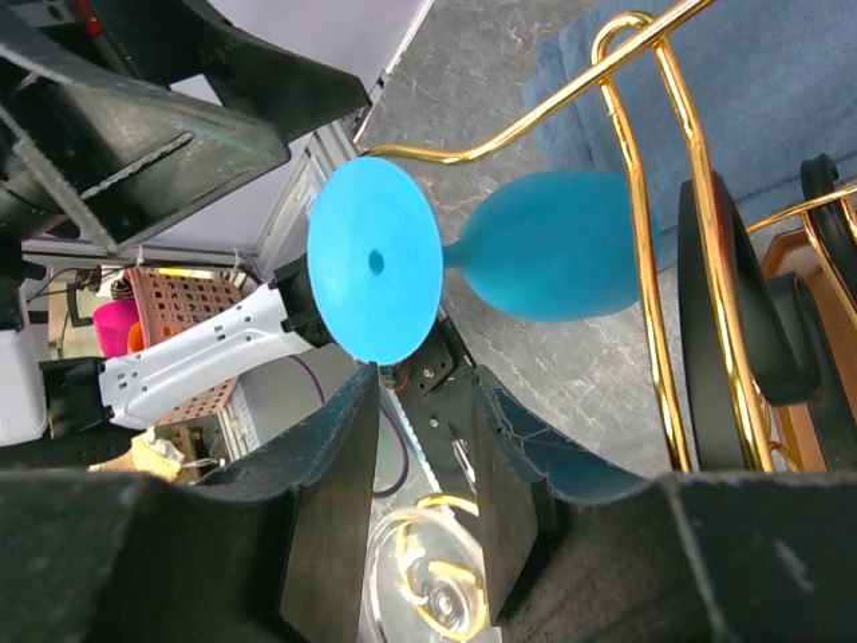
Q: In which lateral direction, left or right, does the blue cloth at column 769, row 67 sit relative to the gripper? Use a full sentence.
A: For alignment with the blue cloth at column 769, row 67, the direction of travel is right.
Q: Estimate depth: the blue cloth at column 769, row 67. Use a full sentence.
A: The distance between the lens and the blue cloth at column 769, row 67 is 31.6 cm.
